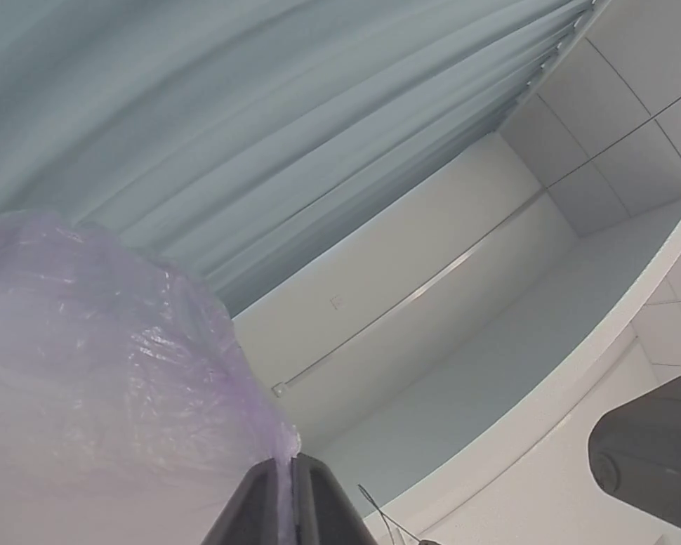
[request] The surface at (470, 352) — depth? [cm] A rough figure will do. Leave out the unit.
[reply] 221
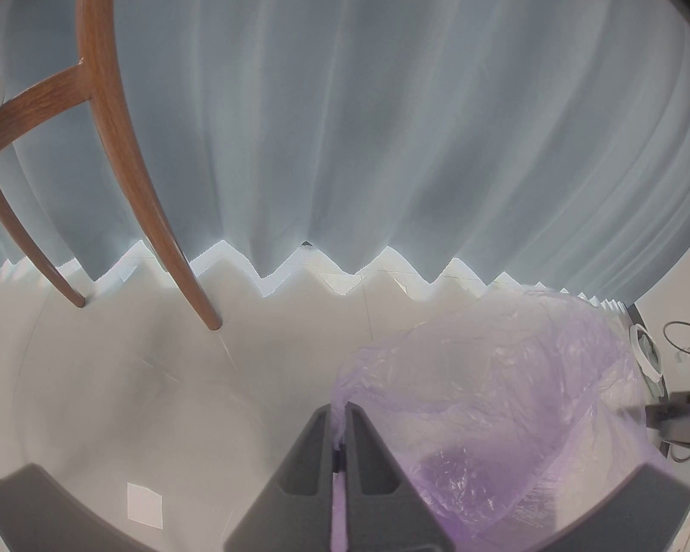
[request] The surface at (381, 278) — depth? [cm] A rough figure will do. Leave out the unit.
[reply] 54
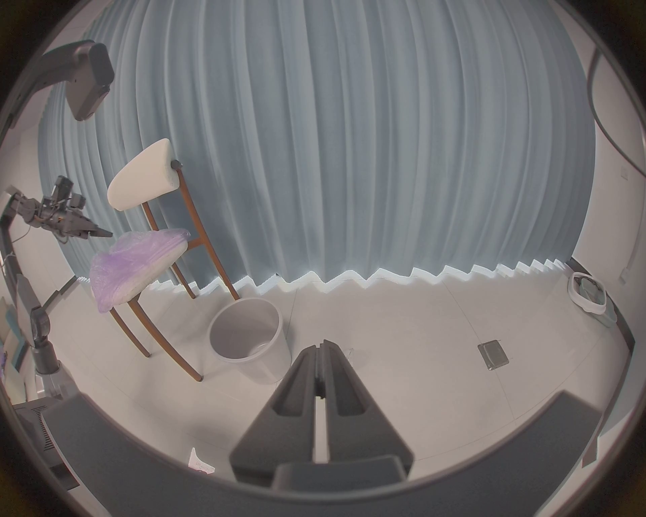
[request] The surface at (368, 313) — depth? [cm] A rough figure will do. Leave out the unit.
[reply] 74
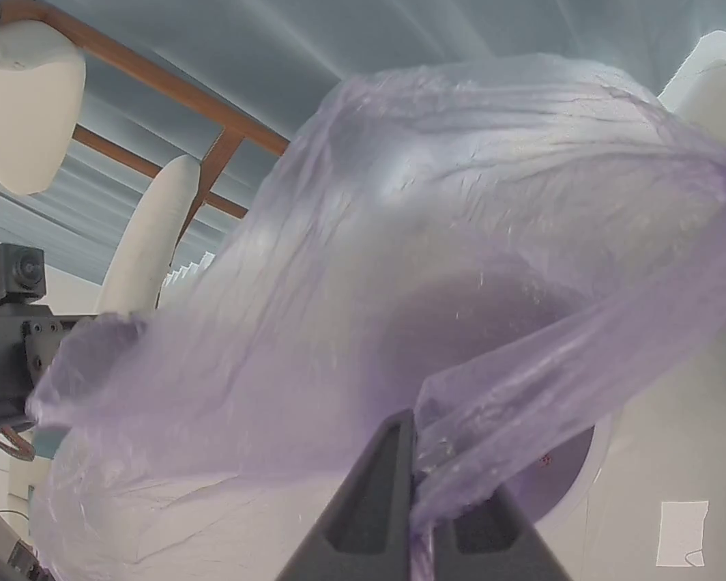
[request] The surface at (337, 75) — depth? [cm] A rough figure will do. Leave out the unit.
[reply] 49
